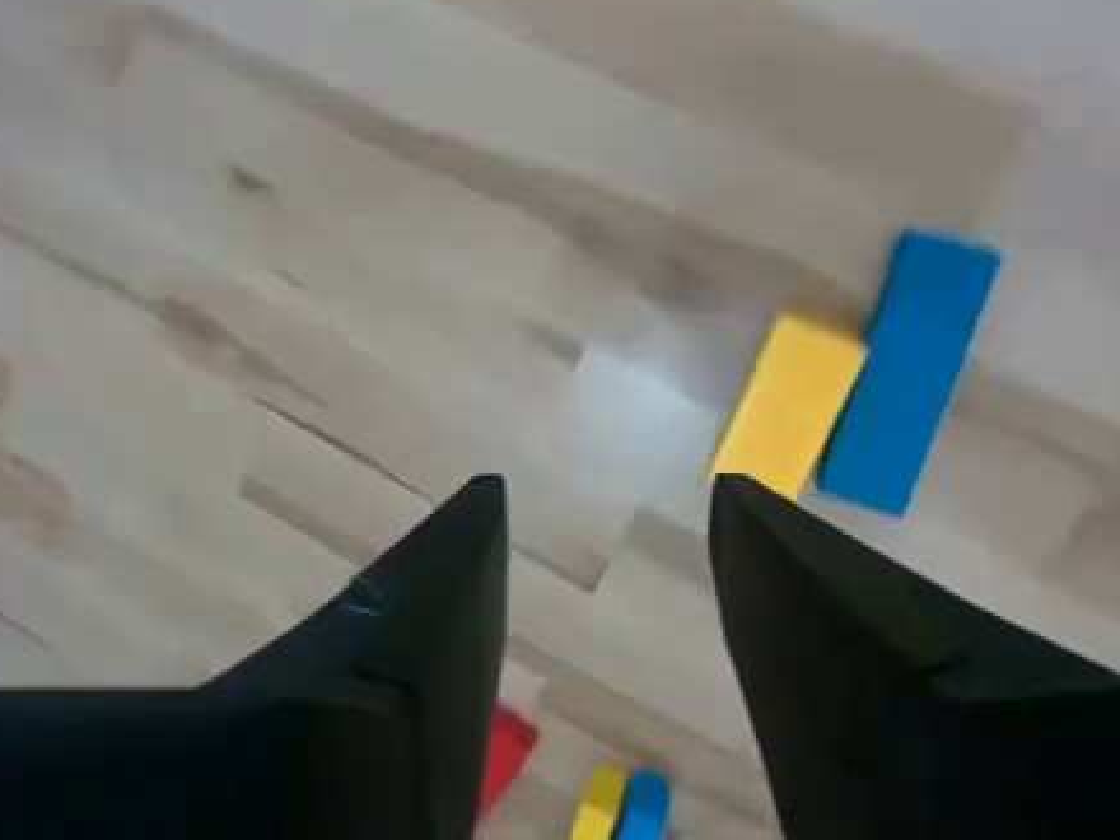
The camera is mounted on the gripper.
Measure the blue block at x=940, y=278 for me, longest side. Roughly is fine.
Answer:
approximately 3 in
